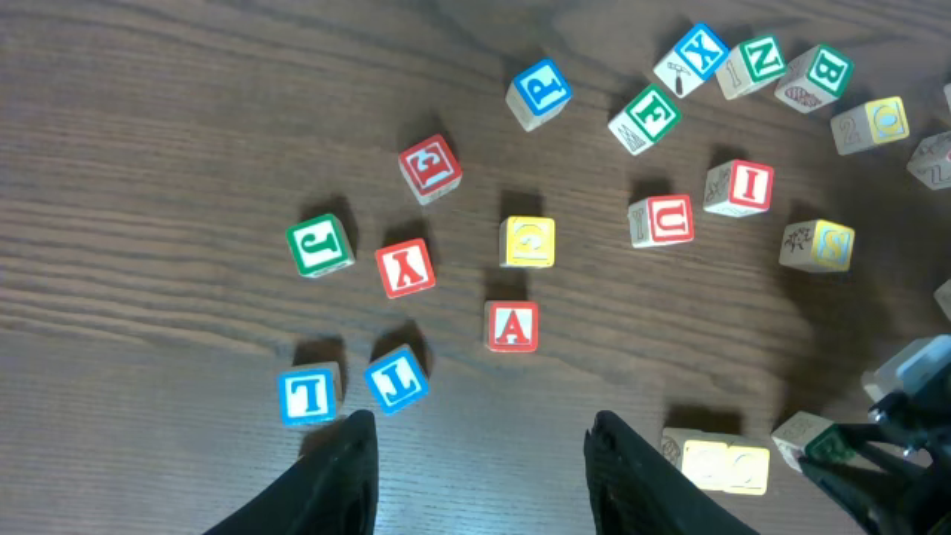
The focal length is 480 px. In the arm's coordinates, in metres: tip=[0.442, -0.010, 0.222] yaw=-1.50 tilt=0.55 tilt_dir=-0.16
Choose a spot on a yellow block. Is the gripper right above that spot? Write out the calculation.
Yellow block: pixel (529, 231)
Where the gripper would land: (429, 345)
Offset right in the image: about 0.060 m
Offset up in the image: about 0.073 m
Image right, in the arm's axes = (cos(yaw), sin(yaw)) = (cos(-1.50), sin(-1.50)) = (0.071, -0.997)
Image up, in the arm's axes = (-sin(yaw), cos(yaw)) = (0.997, 0.071)
Move = offset right * image right + offset up * image up = 0.060 * (0.071, -0.997) + 0.073 * (0.997, 0.071) = (0.077, -0.055) m
Goal = tip + move = (0.442, -0.010) + (0.077, -0.055) = (0.519, -0.065) m
Distance to move = sqrt(0.077^2 + (-0.055)^2) = 0.095 m
Lined up (within 0.02 m)? 0.095 >= 0.02, so no
